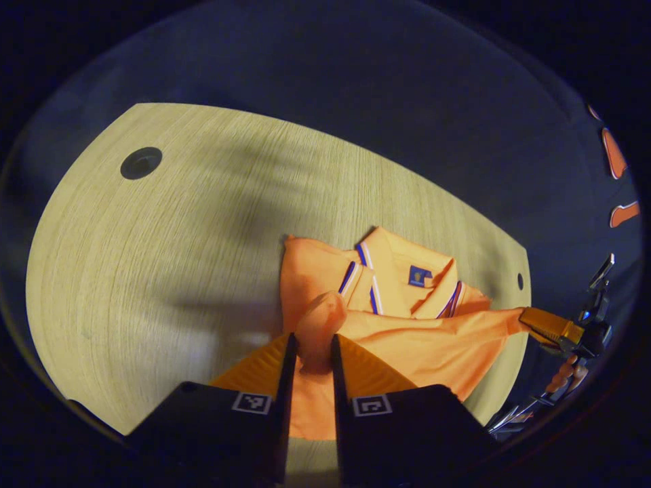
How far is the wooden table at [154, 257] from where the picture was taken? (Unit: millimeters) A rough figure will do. 170 millimeters
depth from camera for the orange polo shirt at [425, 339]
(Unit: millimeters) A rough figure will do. 223 millimeters
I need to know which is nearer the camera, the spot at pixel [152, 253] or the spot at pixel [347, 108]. the spot at pixel [152, 253]
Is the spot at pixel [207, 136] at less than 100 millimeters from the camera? no
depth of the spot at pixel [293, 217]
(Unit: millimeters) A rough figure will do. 242 millimeters
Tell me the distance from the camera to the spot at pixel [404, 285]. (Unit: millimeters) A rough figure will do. 256 millimeters
